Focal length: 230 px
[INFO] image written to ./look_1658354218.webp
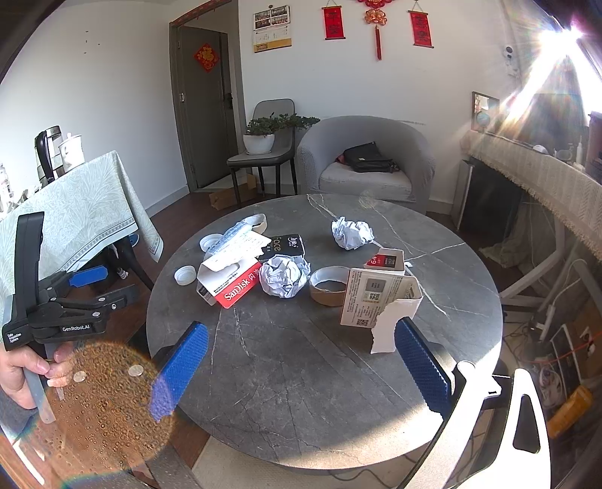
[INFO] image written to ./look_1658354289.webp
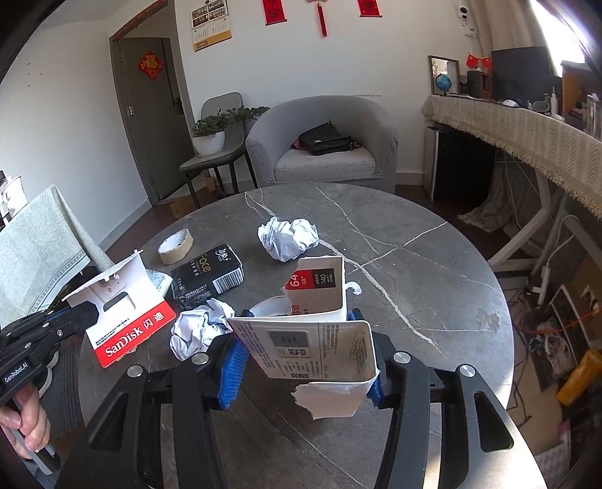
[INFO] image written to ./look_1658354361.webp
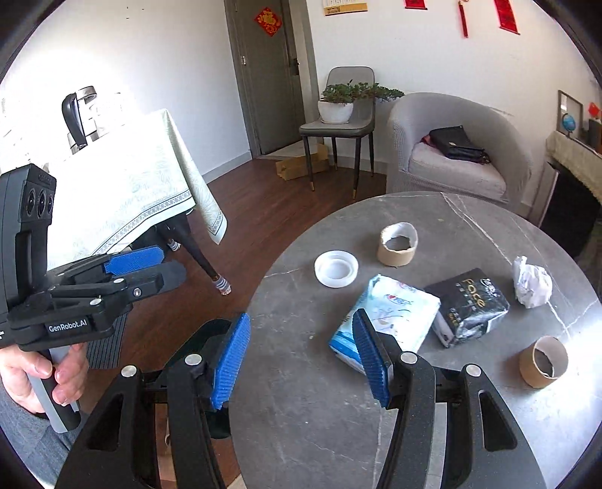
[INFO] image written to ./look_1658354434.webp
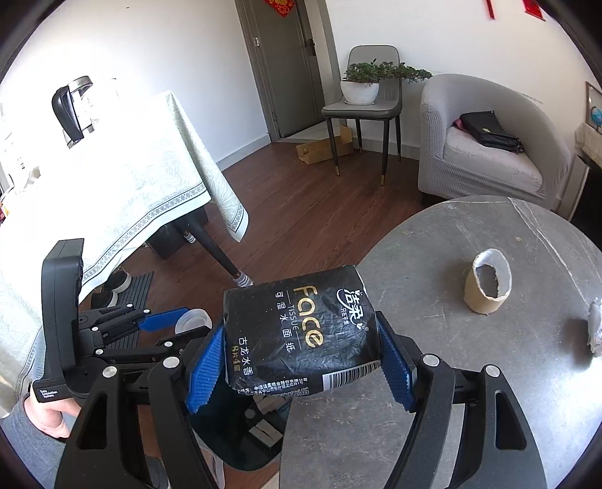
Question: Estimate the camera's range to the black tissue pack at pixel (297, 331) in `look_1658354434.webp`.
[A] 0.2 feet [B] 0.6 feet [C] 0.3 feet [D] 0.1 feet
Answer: [C]

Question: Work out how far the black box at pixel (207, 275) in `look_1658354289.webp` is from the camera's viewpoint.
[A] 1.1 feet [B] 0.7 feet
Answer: [B]

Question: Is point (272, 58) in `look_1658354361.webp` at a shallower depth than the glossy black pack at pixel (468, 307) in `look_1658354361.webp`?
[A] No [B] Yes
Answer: [A]

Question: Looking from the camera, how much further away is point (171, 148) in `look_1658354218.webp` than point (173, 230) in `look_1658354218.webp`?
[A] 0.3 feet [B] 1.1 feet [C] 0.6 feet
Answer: [B]

